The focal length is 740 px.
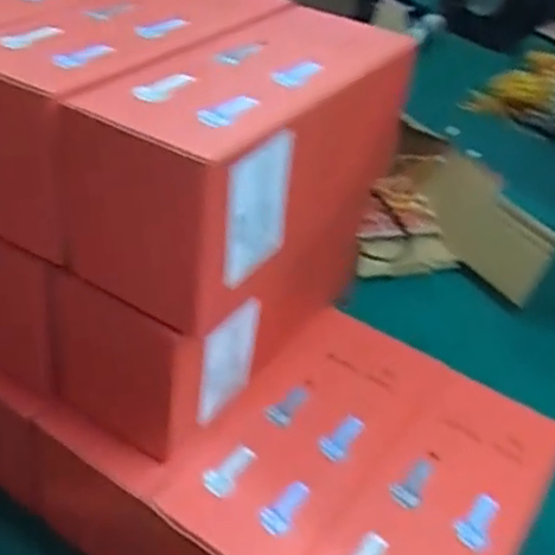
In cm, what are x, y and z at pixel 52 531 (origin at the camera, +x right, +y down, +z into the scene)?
(-12.9, 14.6, 42.0)

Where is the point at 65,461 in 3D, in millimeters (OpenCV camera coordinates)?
(-106, 92, 364)

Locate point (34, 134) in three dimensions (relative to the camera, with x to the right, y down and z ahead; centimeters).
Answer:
(-10.1, -6.0, 30.0)

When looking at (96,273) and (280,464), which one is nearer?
(96,273)

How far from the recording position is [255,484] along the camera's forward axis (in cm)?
36.0

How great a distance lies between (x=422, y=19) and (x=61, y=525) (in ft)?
2.94

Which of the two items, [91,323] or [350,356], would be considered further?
[350,356]

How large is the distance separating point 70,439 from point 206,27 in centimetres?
21.8

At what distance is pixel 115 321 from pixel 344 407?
14.3cm

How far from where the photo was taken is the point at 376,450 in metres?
0.38

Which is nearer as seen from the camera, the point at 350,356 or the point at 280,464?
the point at 280,464

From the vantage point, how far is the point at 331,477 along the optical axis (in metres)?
0.37

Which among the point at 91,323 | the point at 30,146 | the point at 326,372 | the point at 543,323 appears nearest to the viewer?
the point at 30,146

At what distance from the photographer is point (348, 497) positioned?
14.22 inches

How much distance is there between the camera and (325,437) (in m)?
0.39

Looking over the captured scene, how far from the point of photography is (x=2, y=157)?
0.32 metres

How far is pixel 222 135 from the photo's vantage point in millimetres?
276

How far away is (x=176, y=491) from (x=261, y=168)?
16.5 centimetres

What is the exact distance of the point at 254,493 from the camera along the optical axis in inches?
14.04

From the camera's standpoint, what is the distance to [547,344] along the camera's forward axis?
61.4cm

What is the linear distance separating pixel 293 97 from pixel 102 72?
0.08m

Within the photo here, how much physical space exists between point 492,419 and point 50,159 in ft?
0.86

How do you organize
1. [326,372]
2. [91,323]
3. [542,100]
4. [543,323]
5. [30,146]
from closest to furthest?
[30,146] → [91,323] → [326,372] → [543,323] → [542,100]
